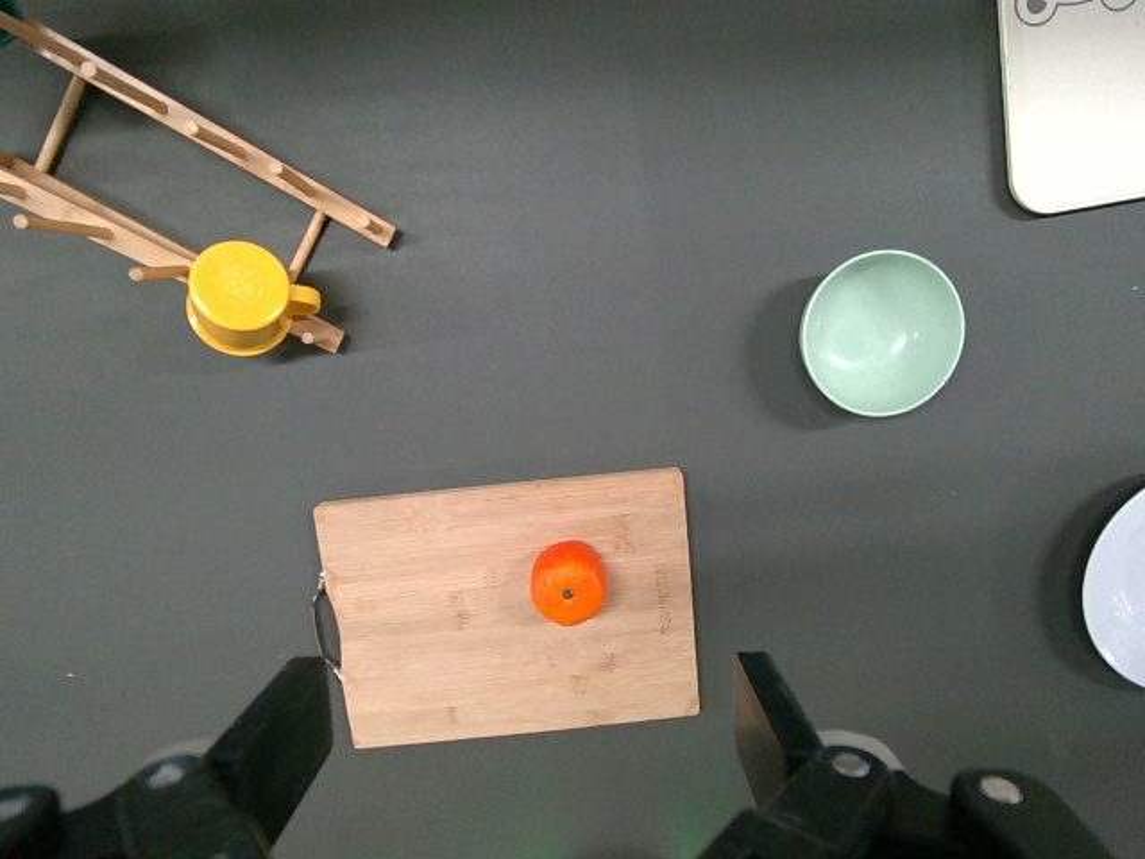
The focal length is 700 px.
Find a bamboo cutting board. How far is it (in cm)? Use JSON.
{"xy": [451, 657], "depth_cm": 64.2}
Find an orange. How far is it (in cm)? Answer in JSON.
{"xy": [569, 580], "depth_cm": 57.2}
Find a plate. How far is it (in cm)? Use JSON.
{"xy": [1115, 571], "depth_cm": 63.3}
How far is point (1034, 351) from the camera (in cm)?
62.3
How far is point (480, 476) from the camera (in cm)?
62.9
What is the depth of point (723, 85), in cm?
58.2
